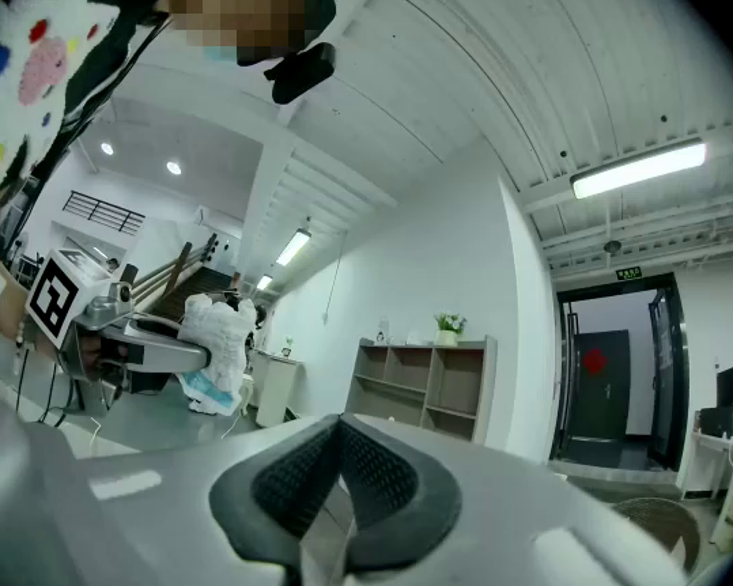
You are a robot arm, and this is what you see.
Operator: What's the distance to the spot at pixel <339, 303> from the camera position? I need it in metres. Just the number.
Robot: 2.20
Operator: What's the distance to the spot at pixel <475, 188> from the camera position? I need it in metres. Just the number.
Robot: 1.29
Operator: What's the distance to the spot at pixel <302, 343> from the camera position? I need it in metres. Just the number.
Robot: 2.62
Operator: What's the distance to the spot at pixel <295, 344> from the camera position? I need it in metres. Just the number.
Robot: 2.81
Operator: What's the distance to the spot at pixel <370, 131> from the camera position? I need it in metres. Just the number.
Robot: 1.53
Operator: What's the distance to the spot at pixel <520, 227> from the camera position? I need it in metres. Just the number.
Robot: 1.22
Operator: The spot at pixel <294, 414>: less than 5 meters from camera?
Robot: Yes
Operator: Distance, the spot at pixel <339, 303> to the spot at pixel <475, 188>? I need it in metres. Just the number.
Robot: 1.62
